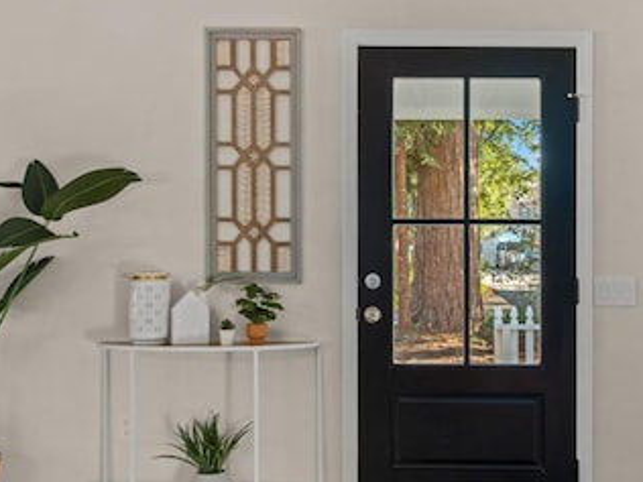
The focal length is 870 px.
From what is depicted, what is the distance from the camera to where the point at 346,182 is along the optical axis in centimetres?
367

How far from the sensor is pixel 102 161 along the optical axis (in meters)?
3.80

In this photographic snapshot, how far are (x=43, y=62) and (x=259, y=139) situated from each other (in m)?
0.96

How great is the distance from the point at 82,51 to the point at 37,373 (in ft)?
4.49

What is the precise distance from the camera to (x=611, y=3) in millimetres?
3568

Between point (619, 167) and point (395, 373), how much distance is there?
1.27 m

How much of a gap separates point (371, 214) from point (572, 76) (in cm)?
102

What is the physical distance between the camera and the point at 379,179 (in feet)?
12.0

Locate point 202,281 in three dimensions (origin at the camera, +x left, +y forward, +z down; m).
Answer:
(0.49, 3.76, 0.17)

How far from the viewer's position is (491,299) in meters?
3.61

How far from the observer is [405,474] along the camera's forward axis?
364 cm

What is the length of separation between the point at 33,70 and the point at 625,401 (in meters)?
2.85

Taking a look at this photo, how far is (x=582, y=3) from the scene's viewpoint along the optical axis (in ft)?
11.7

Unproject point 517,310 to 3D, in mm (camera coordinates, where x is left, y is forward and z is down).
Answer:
(-825, 3604, 291)

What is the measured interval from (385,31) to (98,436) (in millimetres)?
2086

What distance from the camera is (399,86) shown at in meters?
3.66

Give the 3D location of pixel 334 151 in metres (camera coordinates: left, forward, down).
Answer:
(-0.06, 3.70, -0.38)

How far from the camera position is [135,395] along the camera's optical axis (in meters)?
3.73
